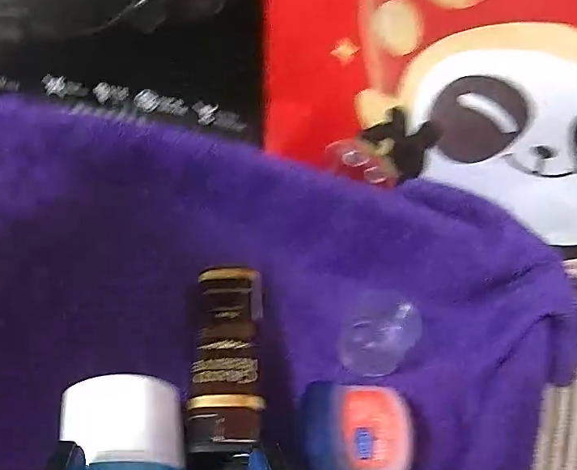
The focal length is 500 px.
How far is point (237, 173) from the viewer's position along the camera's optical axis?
0.658ft

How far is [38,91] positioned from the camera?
0.27m

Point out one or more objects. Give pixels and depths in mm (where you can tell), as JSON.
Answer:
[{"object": "small blue-and-orange jar", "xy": [364, 439], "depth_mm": 141}, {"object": "dark brown tube", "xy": [226, 353], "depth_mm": 160}, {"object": "red panda bag", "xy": [562, 61]}, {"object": "clear cap", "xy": [380, 333]}]

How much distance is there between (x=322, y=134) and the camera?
209 mm

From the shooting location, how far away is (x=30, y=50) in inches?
9.74

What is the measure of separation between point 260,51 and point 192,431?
16.1cm

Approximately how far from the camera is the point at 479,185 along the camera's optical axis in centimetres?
19.1

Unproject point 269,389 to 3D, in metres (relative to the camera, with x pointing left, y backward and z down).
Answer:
(0.006, -0.169, 0.054)

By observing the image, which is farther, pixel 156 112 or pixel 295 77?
pixel 156 112

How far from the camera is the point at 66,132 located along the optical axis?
8.41 inches

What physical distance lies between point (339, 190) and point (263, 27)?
0.08 meters

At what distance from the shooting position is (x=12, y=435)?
5.70 inches

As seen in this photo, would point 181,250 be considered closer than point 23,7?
Yes

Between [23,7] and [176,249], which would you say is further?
[23,7]

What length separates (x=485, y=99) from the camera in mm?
169

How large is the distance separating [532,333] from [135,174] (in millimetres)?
173

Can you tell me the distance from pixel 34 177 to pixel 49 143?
2.0 centimetres

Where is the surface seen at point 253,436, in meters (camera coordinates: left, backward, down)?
(0.009, -0.139, 0.059)
